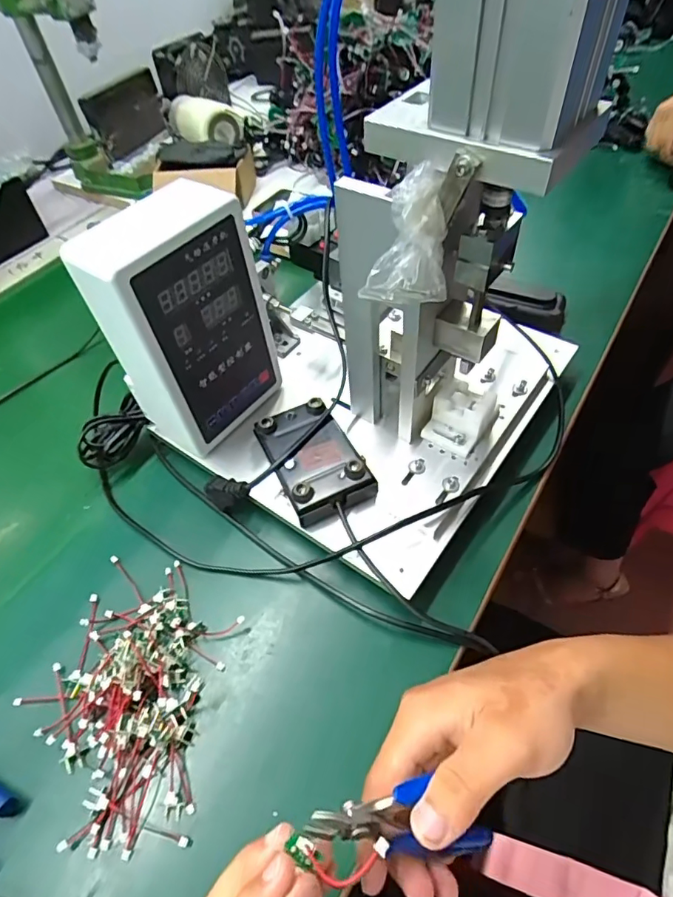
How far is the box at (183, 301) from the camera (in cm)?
38.4
